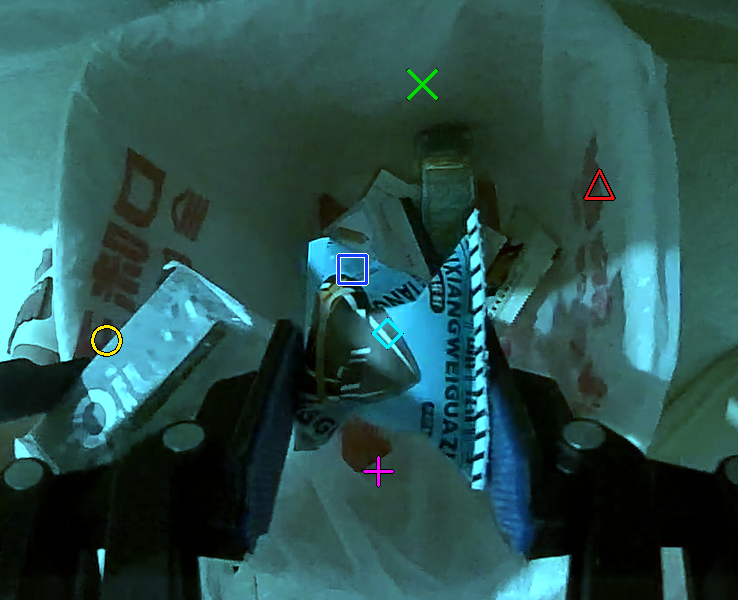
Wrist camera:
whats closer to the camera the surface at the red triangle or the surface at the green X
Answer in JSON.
{"result": "surface at the red triangle"}

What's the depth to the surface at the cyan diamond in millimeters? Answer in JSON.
{"result_mm": 99}

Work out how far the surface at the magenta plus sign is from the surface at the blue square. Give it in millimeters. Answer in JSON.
{"result_mm": 133}

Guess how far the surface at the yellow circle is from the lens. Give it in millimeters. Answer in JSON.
{"result_mm": 221}

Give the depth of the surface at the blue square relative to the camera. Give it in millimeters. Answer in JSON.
{"result_mm": 120}

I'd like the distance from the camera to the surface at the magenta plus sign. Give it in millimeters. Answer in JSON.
{"result_mm": 226}

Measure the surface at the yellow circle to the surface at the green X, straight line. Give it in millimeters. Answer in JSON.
{"result_mm": 180}

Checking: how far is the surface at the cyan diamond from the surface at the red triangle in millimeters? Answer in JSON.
{"result_mm": 133}

